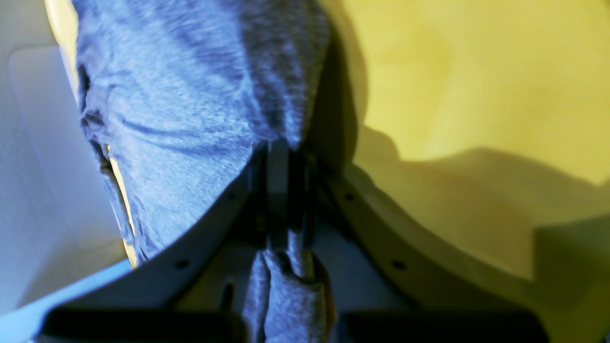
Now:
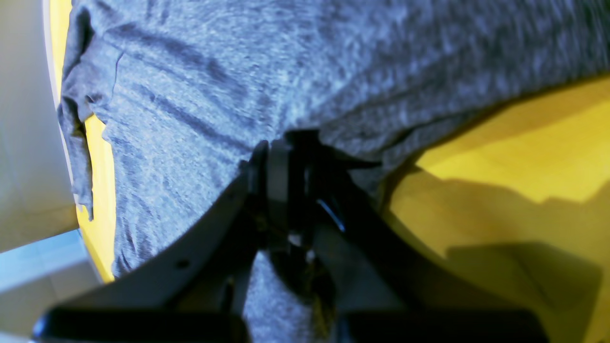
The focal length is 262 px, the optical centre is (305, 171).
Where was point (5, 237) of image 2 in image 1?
[69, 272]
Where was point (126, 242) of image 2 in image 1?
hidden
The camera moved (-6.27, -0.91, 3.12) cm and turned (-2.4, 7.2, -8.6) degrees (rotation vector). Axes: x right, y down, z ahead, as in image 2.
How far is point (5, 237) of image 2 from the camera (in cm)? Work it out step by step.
In image 1: (69, 272)
Lens distortion: too large to triangulate
Estimated depth ≈ 59.0 cm
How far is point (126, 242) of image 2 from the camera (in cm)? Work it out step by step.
In image 1: hidden, so can't triangulate
Estimated depth ≈ 36.7 cm
